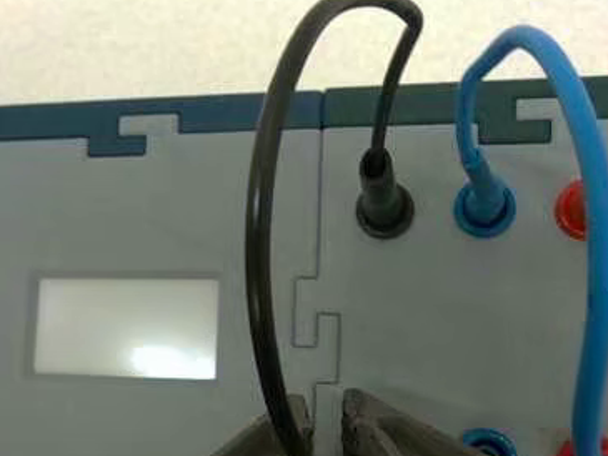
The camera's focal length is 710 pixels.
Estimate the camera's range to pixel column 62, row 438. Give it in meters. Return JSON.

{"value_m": 0.174}

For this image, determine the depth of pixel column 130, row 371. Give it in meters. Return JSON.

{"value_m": 0.175}

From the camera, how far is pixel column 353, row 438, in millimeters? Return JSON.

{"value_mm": 120}

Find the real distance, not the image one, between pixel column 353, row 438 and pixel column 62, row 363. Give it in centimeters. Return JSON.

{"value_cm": 9.2}

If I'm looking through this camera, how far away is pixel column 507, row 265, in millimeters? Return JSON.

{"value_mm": 166}

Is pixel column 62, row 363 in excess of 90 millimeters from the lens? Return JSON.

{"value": true}

